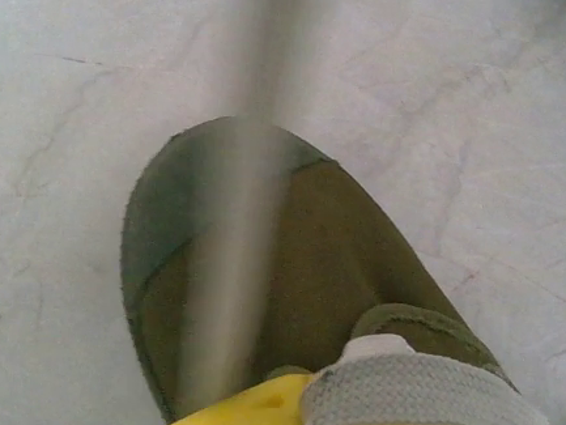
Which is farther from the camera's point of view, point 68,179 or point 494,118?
point 494,118

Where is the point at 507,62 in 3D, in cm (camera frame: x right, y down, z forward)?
(11.8, -7.9, 26.2)

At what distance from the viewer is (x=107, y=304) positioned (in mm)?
198

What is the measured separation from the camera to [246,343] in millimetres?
157

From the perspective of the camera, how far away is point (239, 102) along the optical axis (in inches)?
9.33

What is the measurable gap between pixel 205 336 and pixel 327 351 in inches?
1.54

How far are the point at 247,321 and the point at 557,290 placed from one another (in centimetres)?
14.2

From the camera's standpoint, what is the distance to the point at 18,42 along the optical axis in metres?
0.238

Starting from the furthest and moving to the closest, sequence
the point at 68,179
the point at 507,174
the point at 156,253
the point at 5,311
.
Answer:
the point at 507,174 > the point at 68,179 > the point at 5,311 > the point at 156,253

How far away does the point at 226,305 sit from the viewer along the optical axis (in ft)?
0.536

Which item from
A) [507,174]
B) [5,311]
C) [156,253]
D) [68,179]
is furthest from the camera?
[507,174]

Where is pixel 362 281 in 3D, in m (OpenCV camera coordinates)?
(0.025, 0.022, 0.162)

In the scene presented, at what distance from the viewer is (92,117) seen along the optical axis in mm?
227

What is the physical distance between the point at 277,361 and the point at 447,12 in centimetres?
21.3

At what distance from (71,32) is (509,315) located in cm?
23.4

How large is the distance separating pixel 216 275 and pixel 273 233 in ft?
0.075

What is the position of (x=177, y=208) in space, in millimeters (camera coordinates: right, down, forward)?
(-35, -1, 174)

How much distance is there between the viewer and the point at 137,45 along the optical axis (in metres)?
0.244

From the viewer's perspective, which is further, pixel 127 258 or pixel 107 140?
pixel 107 140

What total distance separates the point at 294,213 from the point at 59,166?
0.108 metres

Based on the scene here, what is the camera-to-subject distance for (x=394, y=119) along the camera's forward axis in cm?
24.2

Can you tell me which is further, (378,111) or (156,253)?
(378,111)

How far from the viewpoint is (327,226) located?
17.1cm
